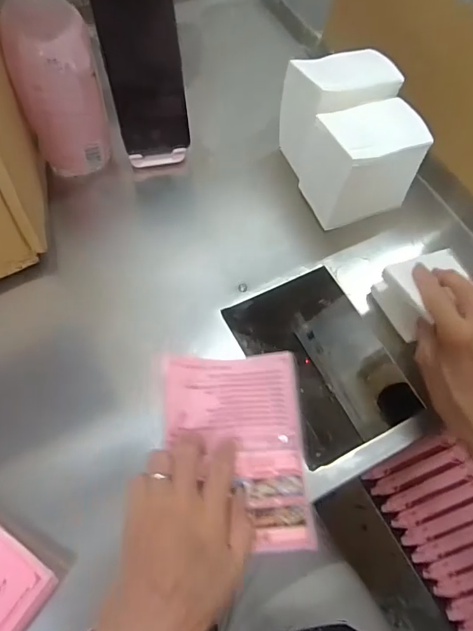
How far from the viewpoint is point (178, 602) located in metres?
0.28

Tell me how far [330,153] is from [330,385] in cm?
29.6

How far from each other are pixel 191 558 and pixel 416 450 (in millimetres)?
262

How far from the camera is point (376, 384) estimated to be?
21.41 inches

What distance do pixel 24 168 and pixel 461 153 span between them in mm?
435

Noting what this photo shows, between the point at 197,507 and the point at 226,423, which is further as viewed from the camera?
the point at 226,423

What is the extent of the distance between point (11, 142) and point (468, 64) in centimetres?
42.0

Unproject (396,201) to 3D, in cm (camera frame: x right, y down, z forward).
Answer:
(17.8, -12.7, 48.5)

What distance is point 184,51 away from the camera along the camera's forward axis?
0.62m

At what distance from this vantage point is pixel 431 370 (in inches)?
14.40

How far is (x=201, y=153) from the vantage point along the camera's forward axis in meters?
0.53

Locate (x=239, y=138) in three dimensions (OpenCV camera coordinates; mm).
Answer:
(4, -221, 544)

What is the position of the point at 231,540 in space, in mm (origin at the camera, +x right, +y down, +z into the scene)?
(-4, 160, 311)

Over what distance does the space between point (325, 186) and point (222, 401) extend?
0.24 m

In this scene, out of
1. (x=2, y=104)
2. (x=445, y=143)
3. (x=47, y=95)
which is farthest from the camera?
(x=445, y=143)

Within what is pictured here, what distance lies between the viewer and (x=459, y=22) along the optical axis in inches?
15.78

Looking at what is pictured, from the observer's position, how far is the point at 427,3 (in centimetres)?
41.7

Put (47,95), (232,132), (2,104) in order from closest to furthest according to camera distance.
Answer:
1. (2,104)
2. (47,95)
3. (232,132)

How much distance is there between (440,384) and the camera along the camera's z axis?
1.174 feet

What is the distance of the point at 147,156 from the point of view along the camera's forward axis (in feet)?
1.69

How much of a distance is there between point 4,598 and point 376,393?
1.392 feet

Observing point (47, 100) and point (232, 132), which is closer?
point (47, 100)

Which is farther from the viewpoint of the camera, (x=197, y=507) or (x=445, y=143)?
(x=445, y=143)
